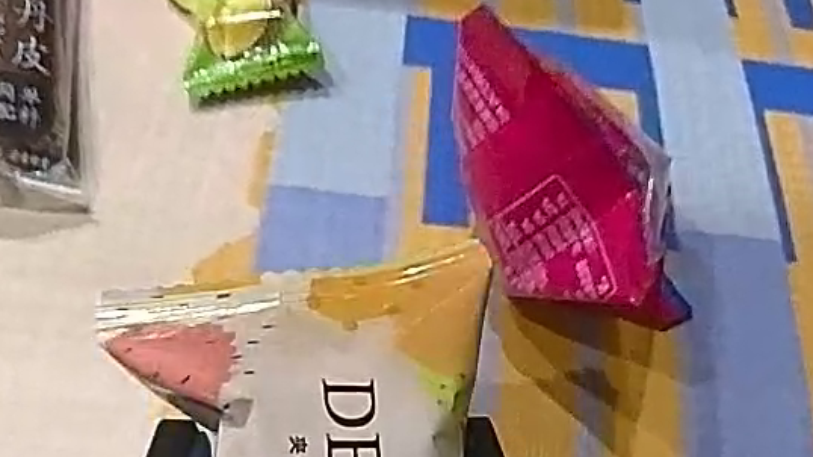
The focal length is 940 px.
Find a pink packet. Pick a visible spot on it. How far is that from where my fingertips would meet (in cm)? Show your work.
Where the fingertips would meet: pixel (329, 452), depth ≈ 12.9 cm
Pink packet: pixel (541, 183), depth ≈ 14.7 cm
Ahead = object depth - fingertip depth = 14.7 - 12.9 = 1.8 cm
Right of the fingertips ≈ 3.4 cm
Down from the fingertips ≈ -3.8 cm
Straight-line distance = sqrt(ahead^2 + right^2 + down^2) = sqrt(1.8^2 + 3.4^2 + (-3.8)^2) = 5.4 cm
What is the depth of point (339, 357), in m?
0.101
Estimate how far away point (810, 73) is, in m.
0.218
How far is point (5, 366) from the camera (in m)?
0.167
